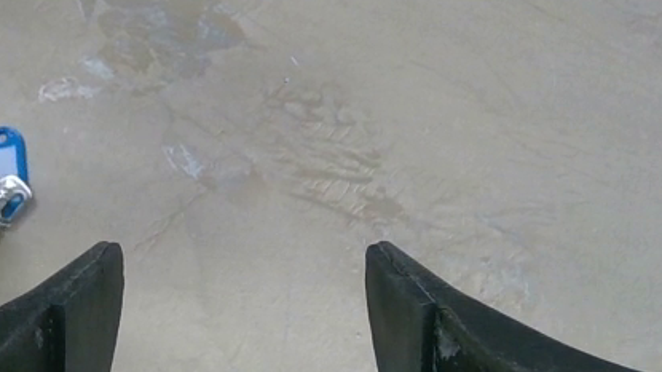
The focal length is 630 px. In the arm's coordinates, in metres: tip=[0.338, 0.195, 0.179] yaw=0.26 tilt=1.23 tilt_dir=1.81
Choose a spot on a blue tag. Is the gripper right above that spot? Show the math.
Blue tag: pixel (2, 154)
Spot straight below the gripper: (230, 332)
Gap right in the picture: about -0.118 m
Gap up in the picture: about 0.088 m
Picture right, in the arm's axes = (cos(yaw), sin(yaw)) = (cos(0.26), sin(0.26)) = (0.966, 0.257)
Picture up, in the arm's axes = (-sin(yaw), cos(yaw)) = (-0.257, 0.966)
Move = gap right * picture right + gap up * picture up = -0.118 * (0.966, 0.257) + 0.088 * (-0.257, 0.966) = (-0.137, 0.055) m
New position = tip + move = (0.338, 0.195) + (-0.137, 0.055) = (0.201, 0.250) m
Distance to move = sqrt((-0.137)^2 + 0.055^2) = 0.148 m
Lined up (within 0.02 m)? 0.148 >= 0.02, so no
